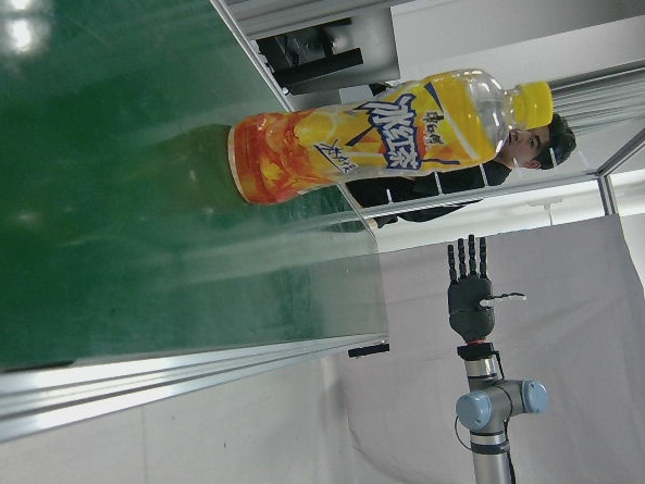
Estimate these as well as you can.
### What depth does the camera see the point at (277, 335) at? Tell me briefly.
The camera is 425 mm from the point at (277, 335).

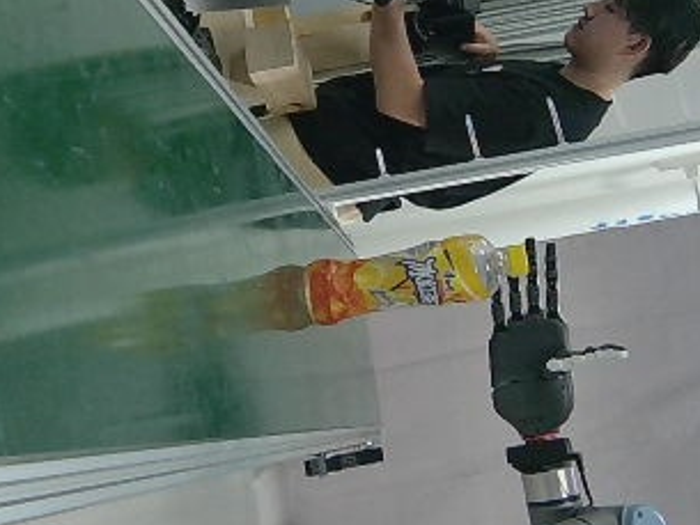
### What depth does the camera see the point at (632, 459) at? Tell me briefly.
The camera is 1777 mm from the point at (632, 459).

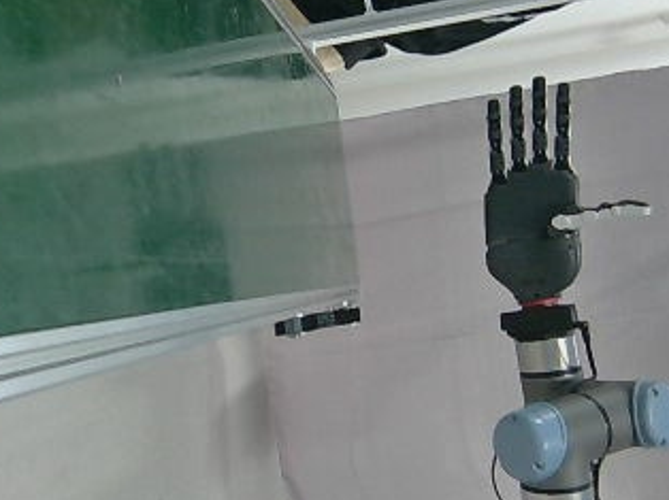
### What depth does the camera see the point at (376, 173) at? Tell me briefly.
The camera is 1561 mm from the point at (376, 173).

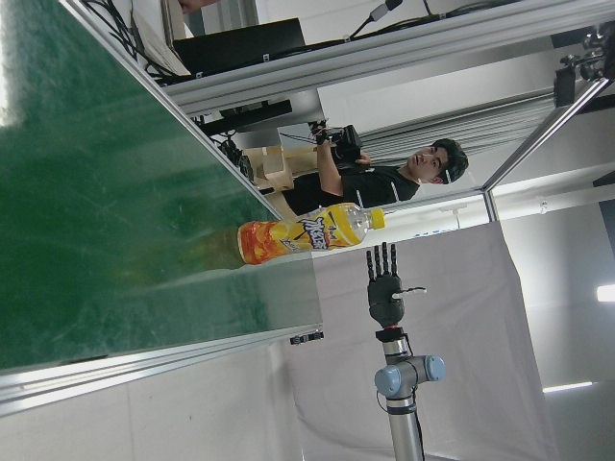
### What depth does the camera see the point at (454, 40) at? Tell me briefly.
The camera is 680 mm from the point at (454, 40).

